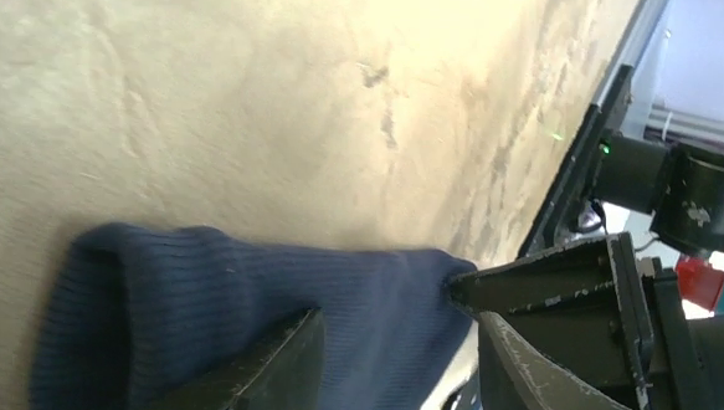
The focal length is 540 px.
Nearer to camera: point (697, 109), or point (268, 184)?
Comparing point (697, 109) and point (268, 184), the smaller distance from the camera belongs to point (268, 184).
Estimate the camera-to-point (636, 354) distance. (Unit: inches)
From the viewpoint of this photo, point (636, 354) is 7.4 inches away.
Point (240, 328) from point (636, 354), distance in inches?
The segment joining point (240, 328) and point (636, 354) has a length of 5.8 inches.
